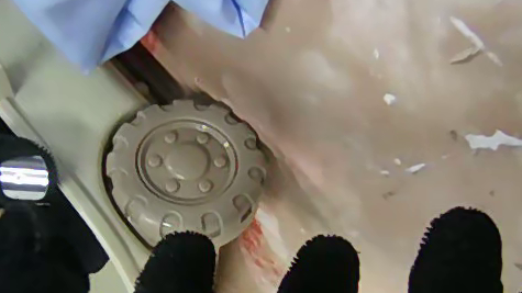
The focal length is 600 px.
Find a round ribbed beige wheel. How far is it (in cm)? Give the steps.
Location: (186, 171)
Endpoints: (103, 169), (269, 171)
Apparent size = √((269 − 103)² + (171 − 169)²) = 166 px
Physical size ≈ 5.8 cm
Distance = focal length × physical size ÷ apparent size = 600 × 5.8 ÷ 166 = 21.0 cm
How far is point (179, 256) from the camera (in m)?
0.14
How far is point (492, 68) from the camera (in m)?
0.13
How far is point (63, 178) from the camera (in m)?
0.20
